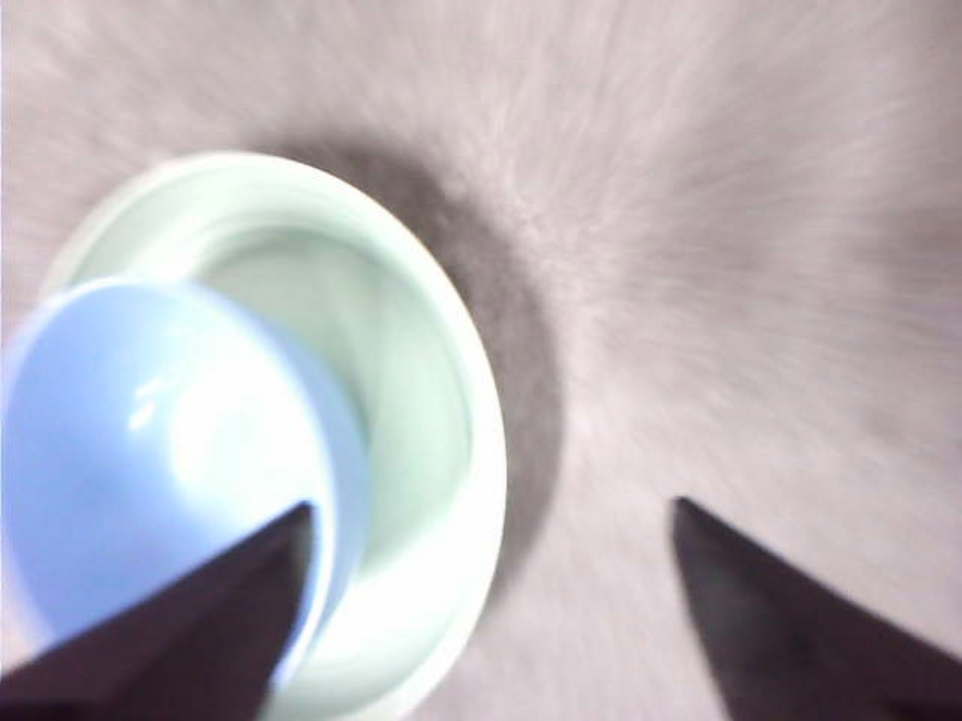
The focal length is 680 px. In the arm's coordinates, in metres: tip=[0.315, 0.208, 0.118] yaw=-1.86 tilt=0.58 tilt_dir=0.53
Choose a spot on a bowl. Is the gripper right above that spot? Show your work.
Bowl: at (136, 449)
Where the gripper would land: (621, 462)
Offset right in the picture ≈ -0.169 m
Offset up in the picture ≈ -0.003 m
Picture right, in the arm's axes = (cos(yaw), sin(yaw)) = (cos(-1.86), sin(-1.86)) = (-0.285, -0.958)
Picture up, in the arm's axes = (-sin(yaw), cos(yaw)) = (0.958, -0.285)
Move = offset right × picture right + offset up × picture up = -0.169 × (-0.285, -0.958) + (-0.003) × (0.958, -0.285) = (0.045, 0.163) m
Target = tip + move = (0.315, 0.208) + (0.045, 0.163) = (0.360, 0.371) m
Length of the move = √(0.045² + 0.163²) = 0.169 m
Lined up (within 0.02 m)? 0.169 ≥ 0.02, so no
